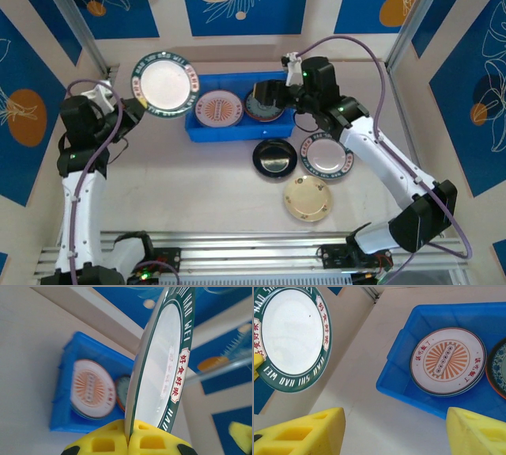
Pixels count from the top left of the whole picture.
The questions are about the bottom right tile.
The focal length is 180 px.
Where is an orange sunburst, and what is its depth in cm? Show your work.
Pixel: (448, 359)
Edges: (425, 371), (468, 350)
Apparent size = √((468 − 425)² + (371 − 350)²) = 48 px
Real size ≈ 10.9 cm
Distance from the camera = focal length × real size ÷ apparent size = 180 × 10.9 ÷ 48 = 40.9 cm
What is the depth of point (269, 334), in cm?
29.7
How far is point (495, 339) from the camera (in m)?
0.399
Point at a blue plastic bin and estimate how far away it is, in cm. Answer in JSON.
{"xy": [403, 348], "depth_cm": 45.0}
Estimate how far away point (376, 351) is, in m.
0.626
